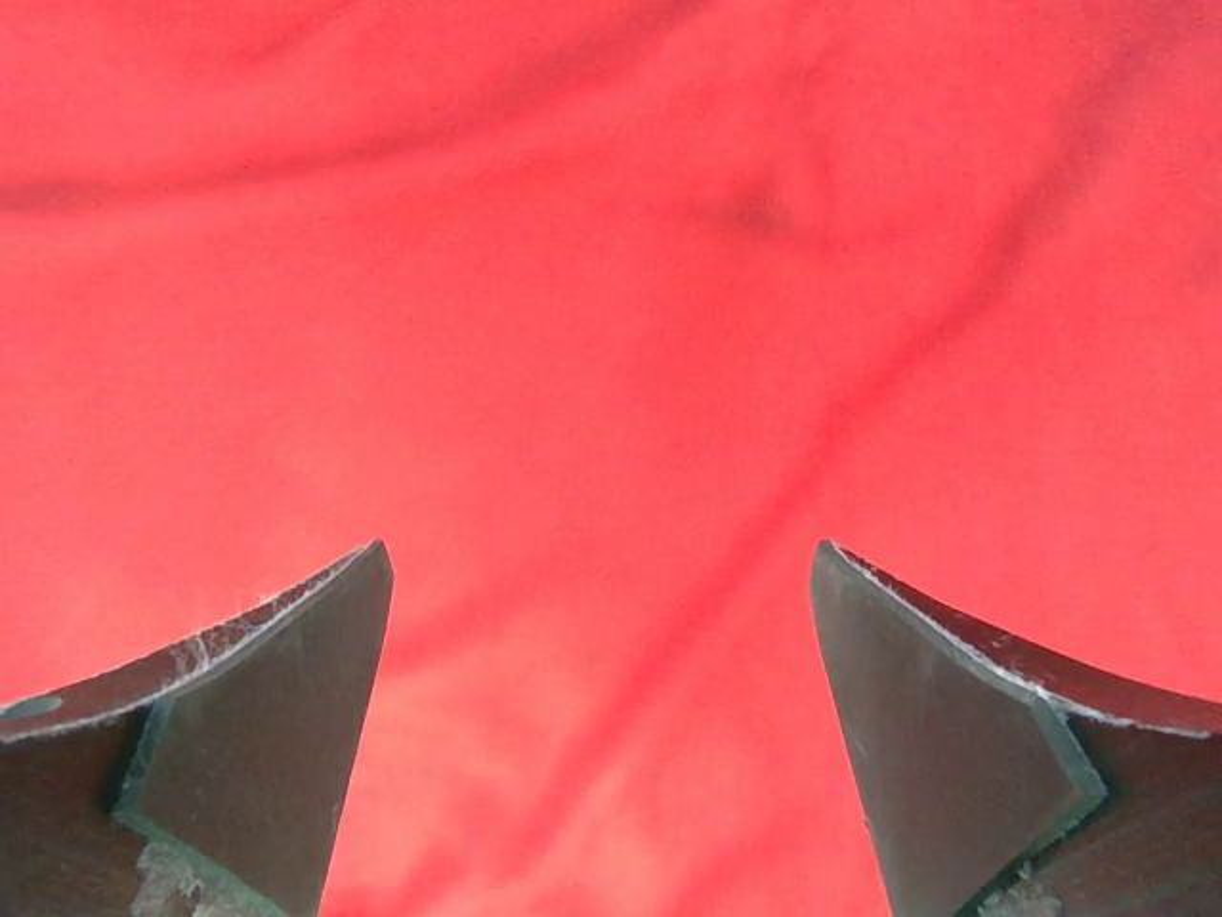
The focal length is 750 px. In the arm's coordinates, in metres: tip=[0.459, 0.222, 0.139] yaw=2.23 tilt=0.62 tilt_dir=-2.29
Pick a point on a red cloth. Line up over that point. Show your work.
Red cloth: at (604, 304)
Where the gripper would land: (645, 435)
Error right in the image ≈ -0.014 m
Error up in the image ≈ 0.045 m
Image right, in the arm's axes = (cos(yaw), sin(yaw)) = (cos(2.23), sin(2.23)) = (-0.612, 0.790)
Image up, in the arm's axes = (-sin(yaw), cos(yaw)) = (-0.790, -0.612)
Move = error right × image right + error up × image up = -0.014 × (-0.612, 0.790) + 0.045 × (-0.790, -0.612) = (-0.027, -0.039) m
Goal = tip + move = (0.459, 0.222) + (-0.027, -0.039) = (0.432, 0.183) m
Distance to move = √((-0.027)² + (-0.039)²) = 0.047 m
Already lined up (within 0.02 m)? 0.047 ≥ 0.02, so no
